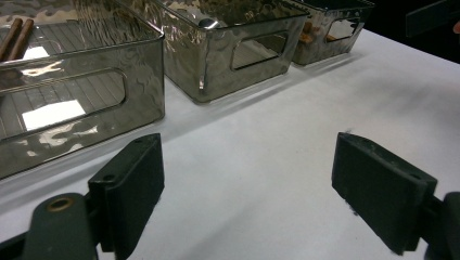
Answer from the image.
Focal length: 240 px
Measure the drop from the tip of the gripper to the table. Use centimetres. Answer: The drop is 6.7 centimeters.
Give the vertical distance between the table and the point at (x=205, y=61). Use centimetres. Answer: It's 4.9 centimeters up.
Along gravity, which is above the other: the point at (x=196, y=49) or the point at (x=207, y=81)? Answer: It's the point at (x=196, y=49).
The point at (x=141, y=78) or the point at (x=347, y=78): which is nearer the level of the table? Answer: The point at (x=347, y=78) is lower.
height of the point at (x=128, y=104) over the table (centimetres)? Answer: Its height is 3.0 centimeters.
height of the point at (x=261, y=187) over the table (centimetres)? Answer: It's 0.0 centimeters up.
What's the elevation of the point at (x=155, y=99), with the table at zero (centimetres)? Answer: It's 2.6 centimeters up.
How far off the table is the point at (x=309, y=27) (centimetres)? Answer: Its height is 5.7 centimeters.
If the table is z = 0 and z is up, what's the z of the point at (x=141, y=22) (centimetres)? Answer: Its height is 7.2 centimeters.
